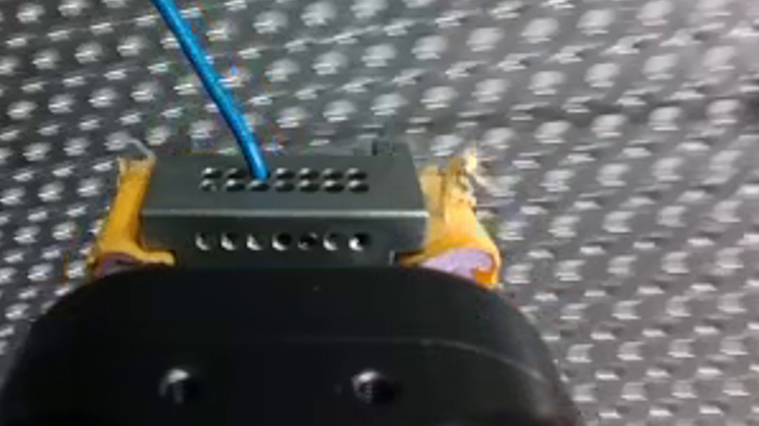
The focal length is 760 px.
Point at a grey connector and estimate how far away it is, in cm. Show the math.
Position in the image: (278, 195)
Opposite edges: (141, 214), (423, 204)
Apparent span = √((423 - 141)² + (214 - 204)²) = 282 px
Real span ≈ 4.3 cm
Distance = focal length · real span / apparent span = 760 · 4.3 / 282 = 11.6 cm
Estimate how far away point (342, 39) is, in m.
0.300
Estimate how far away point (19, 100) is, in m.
0.339
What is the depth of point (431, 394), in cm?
7.1
